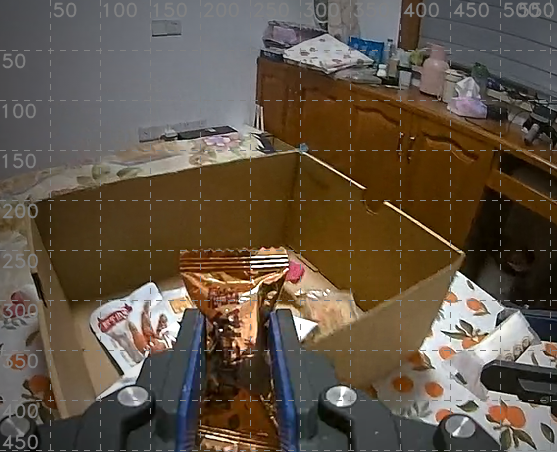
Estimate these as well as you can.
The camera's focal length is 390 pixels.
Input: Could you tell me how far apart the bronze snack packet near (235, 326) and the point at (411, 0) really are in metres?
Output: 2.14 m.
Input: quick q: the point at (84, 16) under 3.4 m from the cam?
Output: Yes.
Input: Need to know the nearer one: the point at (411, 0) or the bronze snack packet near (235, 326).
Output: The bronze snack packet near (235, 326).
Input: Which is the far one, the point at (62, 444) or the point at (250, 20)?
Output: The point at (250, 20).
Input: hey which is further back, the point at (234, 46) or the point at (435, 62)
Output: The point at (234, 46).
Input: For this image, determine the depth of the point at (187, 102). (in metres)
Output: 2.17 m.
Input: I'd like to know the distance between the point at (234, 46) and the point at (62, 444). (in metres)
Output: 2.38 m.
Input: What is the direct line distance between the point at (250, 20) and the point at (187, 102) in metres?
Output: 0.63 m.
